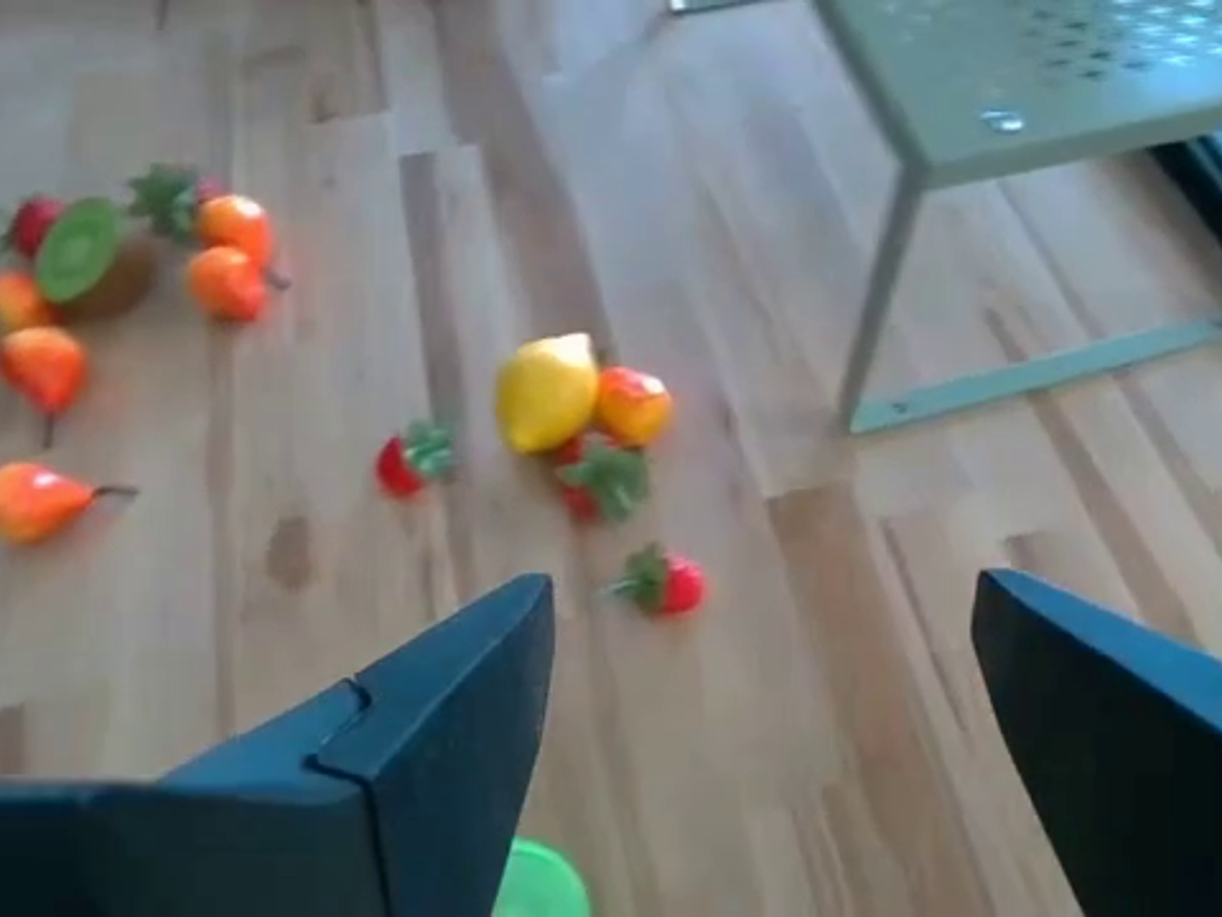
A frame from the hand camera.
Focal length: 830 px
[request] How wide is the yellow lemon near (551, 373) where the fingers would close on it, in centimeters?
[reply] Probably around 4.1 centimeters.
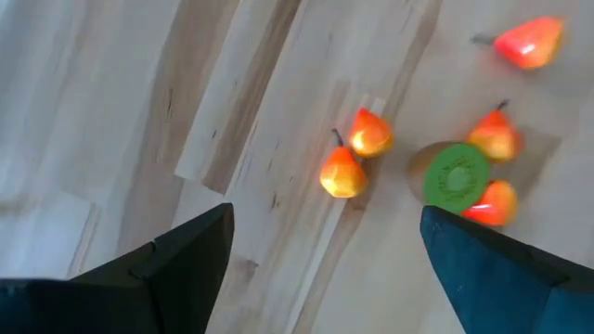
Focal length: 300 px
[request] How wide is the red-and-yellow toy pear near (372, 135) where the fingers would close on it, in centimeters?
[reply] Probably around 2.8 centimeters.
